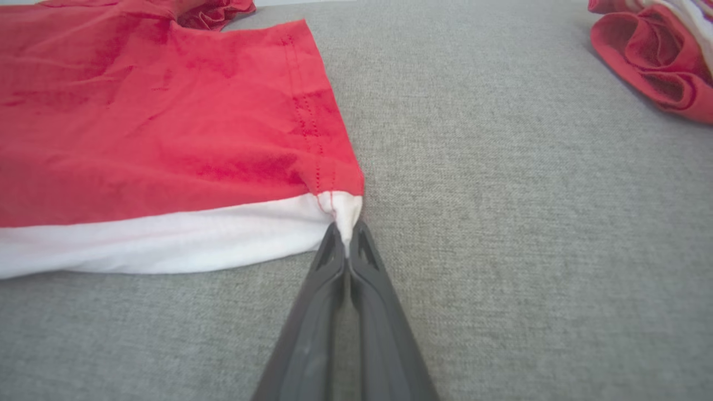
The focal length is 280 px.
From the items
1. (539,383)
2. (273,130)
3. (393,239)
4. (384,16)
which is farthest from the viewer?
(384,16)

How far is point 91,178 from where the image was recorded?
113mm

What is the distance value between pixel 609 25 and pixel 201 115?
25.5 cm

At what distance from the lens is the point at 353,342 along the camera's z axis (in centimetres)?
8.1

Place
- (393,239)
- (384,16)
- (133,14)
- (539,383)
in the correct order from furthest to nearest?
1. (384,16)
2. (133,14)
3. (393,239)
4. (539,383)

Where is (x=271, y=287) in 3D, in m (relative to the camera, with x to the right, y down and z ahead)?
(-0.029, 0.029, 0.090)

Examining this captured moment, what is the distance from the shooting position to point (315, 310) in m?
0.066

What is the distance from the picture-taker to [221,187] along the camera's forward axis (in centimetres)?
11.2

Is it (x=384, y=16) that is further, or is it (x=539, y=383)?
(x=384, y=16)

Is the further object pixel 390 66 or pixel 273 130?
pixel 390 66

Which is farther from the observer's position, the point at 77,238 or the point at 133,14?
the point at 133,14

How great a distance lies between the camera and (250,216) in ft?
0.348

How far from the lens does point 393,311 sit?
0.207 feet

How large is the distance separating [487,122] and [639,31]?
0.400 feet

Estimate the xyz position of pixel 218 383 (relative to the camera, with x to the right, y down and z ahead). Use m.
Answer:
(-0.040, 0.053, 0.073)

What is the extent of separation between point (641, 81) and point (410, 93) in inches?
5.08

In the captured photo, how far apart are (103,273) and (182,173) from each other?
0.048 meters

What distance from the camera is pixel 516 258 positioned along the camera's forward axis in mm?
93

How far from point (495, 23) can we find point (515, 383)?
0.247 meters

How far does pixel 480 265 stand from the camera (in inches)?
3.64

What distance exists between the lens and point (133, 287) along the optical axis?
0.301 feet

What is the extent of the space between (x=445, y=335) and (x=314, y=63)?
5.80 inches

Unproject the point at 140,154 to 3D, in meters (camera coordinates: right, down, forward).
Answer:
(-0.099, -0.021, 0.125)
